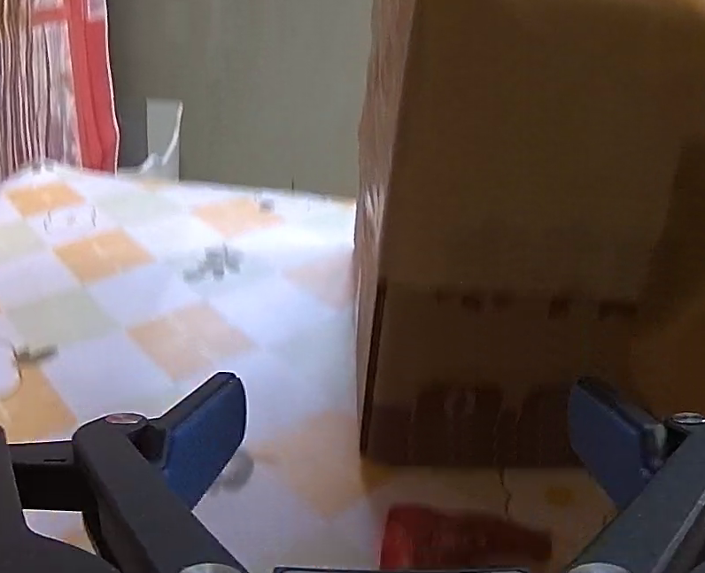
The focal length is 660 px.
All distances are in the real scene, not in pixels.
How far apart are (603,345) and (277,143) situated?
1.301m

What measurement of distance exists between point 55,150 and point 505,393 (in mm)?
550

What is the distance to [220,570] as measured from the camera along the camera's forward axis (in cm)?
6.5

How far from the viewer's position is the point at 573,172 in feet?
0.680

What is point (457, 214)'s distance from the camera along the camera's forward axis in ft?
0.717

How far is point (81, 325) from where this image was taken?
35.1 centimetres

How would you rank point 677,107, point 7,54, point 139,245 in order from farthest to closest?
1. point 7,54
2. point 139,245
3. point 677,107

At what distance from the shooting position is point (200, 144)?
1459 millimetres

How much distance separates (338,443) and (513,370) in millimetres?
92

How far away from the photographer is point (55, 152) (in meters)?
0.630

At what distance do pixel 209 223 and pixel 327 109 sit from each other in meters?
1.034

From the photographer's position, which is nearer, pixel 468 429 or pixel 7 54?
pixel 468 429

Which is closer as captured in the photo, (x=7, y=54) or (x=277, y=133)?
(x=7, y=54)

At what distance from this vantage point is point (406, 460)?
28.5cm

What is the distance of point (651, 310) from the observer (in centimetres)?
23.6

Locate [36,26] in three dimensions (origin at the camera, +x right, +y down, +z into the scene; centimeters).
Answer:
(-30.9, -24.2, 54.4)

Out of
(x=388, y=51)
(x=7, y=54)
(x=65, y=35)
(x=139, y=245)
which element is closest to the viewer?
(x=388, y=51)

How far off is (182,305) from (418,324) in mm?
185

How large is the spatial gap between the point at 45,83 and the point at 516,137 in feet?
1.802

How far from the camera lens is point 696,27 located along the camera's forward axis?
176 mm

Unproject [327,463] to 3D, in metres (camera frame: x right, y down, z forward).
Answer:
(-0.012, 0.080, 0.290)

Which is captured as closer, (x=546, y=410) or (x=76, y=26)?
(x=546, y=410)

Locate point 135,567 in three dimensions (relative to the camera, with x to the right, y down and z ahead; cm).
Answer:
(-2.6, 3.4, 7.1)
